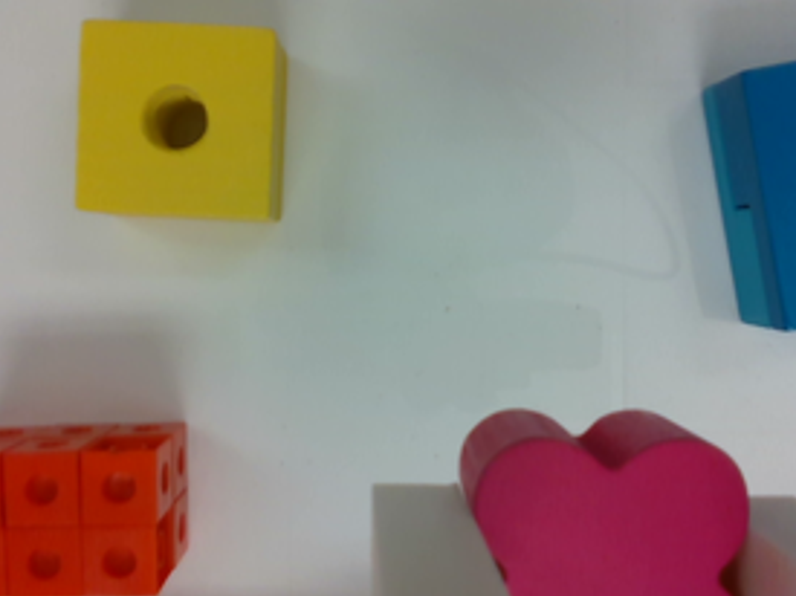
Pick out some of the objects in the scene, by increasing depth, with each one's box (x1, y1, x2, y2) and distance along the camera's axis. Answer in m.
- red cube block: [3, 425, 110, 527]; 0.226 m
- red cube block: [84, 518, 174, 596]; 0.229 m
- red cube block: [81, 434, 174, 527]; 0.229 m
- red cube block: [38, 422, 116, 440]; 0.251 m
- red cube block: [168, 492, 188, 567]; 0.251 m
- red cube block: [113, 422, 188, 498]; 0.252 m
- yellow block with hole: [75, 20, 287, 220]; 0.252 m

